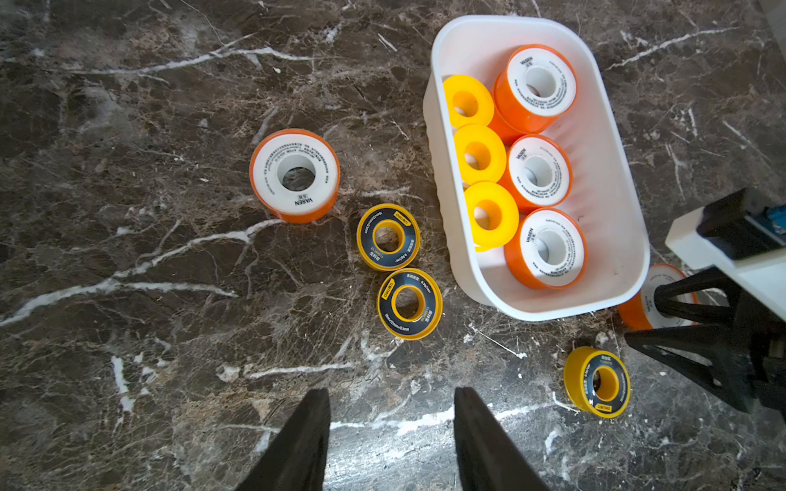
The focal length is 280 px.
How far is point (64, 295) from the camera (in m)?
0.204
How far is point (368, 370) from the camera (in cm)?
23.3
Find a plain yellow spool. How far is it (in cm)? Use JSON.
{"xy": [487, 197], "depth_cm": 25.1}
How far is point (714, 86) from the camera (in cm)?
38.2
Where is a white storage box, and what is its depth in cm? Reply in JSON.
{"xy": [476, 43], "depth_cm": 25.9}
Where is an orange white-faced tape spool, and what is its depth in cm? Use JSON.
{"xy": [293, 149], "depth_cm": 23.2}
